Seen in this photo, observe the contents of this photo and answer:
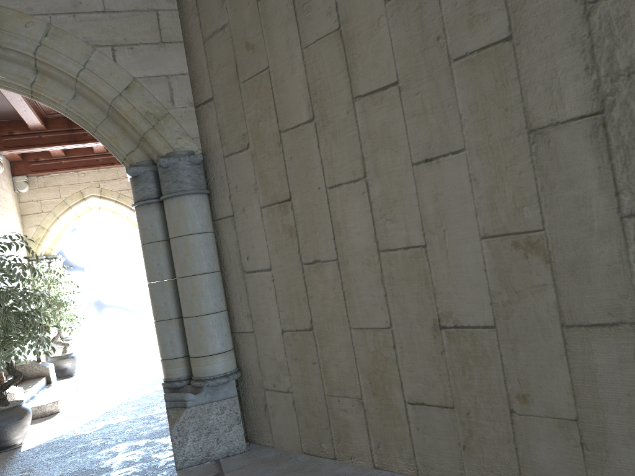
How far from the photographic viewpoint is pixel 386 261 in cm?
242

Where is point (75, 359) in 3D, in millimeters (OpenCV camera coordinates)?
(-3255, 1294, 7383)

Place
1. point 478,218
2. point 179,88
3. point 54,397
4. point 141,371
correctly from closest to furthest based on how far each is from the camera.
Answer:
1. point 478,218
2. point 179,88
3. point 54,397
4. point 141,371

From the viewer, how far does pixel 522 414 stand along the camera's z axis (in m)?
2.06

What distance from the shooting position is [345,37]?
7.96ft

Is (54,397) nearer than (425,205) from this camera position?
No

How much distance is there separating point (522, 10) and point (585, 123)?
454mm

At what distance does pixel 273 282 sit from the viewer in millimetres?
2977

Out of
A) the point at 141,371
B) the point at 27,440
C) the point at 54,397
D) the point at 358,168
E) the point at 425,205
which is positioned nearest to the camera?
the point at 425,205

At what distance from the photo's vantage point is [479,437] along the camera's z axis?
2.20 m

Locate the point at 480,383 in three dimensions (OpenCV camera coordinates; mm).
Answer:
(643, 473, 2169)

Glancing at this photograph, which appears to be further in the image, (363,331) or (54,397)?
(54,397)

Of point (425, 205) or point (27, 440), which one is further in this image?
point (27, 440)

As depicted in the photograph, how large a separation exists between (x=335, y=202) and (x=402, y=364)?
0.81 m

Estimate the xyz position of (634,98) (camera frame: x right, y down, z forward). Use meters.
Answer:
(0.97, -0.50, 1.68)

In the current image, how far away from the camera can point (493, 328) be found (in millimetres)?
2100

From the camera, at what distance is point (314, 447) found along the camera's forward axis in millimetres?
2914

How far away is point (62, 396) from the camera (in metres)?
5.41

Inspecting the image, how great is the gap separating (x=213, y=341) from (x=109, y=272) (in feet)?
25.7

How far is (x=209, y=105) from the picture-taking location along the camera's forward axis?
318 centimetres

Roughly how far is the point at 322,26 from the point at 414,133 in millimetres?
723

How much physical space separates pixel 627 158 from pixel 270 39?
179cm

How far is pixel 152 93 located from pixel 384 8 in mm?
1481
